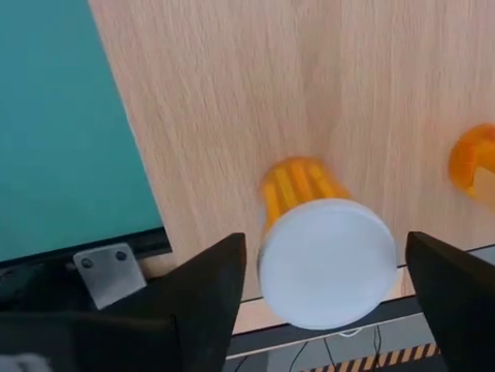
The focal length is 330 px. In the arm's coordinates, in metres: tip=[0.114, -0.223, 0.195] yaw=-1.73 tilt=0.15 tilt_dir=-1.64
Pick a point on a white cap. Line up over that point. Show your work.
White cap: pixel (327, 262)
Where the gripper would land: (325, 244)
Offset right in the picture ≈ -0.002 m
Offset up in the picture ≈ 0.000 m
Picture right, in the arm's axes = (cos(yaw), sin(yaw)) = (cos(-1.73), sin(-1.73)) = (-0.159, -0.987)
Picture up, in the arm's axes = (-sin(yaw), cos(yaw)) = (0.987, -0.159)
Move = offset right × picture right + offset up × picture up = -0.002 × (-0.159, -0.987) + 0.000 × (0.987, -0.159) = (0.000, 0.002) m
Goal = tip + move = (0.114, -0.223) + (0.000, 0.002) = (0.114, -0.221) m
Distance to move = √(0.000² + 0.002²) = 0.002 m
Lined up before the move (within 0.02 m)? 0.002 < 0.02, so yes
